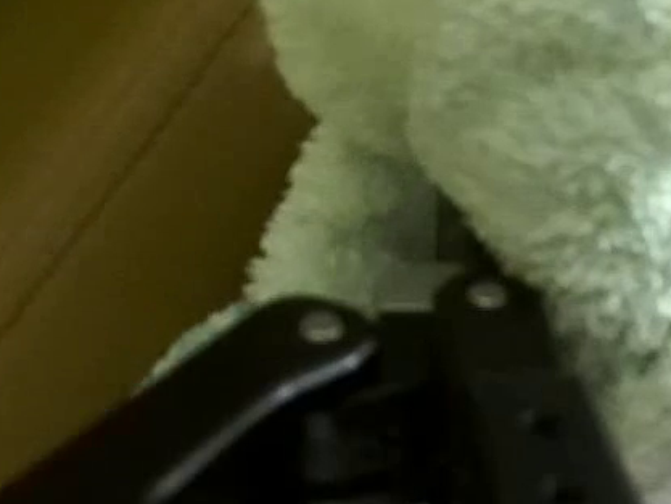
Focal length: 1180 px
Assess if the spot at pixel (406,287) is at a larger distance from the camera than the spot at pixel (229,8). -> no
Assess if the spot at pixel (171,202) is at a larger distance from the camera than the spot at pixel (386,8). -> yes
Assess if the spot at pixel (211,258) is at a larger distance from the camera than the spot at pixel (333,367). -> yes
